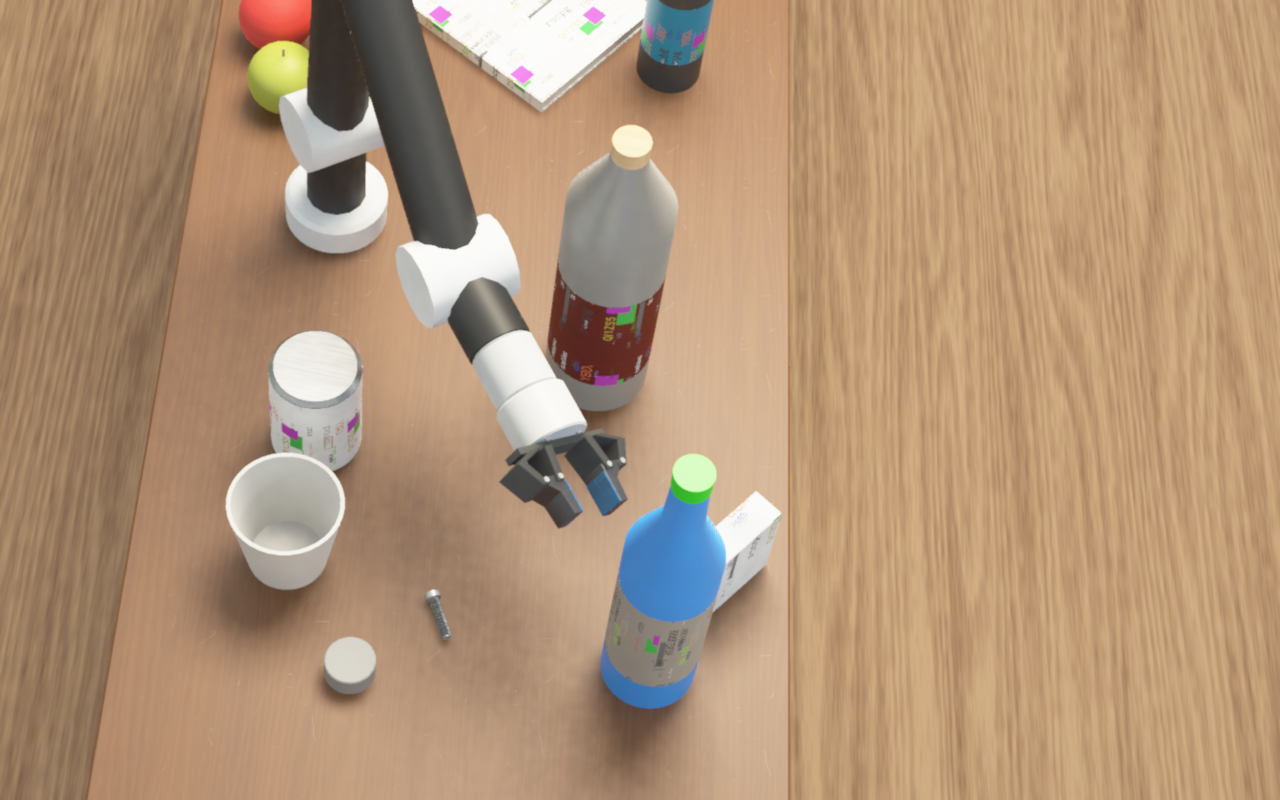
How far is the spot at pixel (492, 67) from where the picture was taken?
2.19m

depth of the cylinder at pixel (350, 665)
1.84m

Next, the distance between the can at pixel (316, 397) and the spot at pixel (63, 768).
1.00m

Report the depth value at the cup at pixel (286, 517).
1.92m

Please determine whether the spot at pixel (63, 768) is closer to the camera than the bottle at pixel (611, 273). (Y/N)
N

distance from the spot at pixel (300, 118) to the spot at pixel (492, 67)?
0.29m

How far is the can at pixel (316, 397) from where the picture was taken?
1.87m

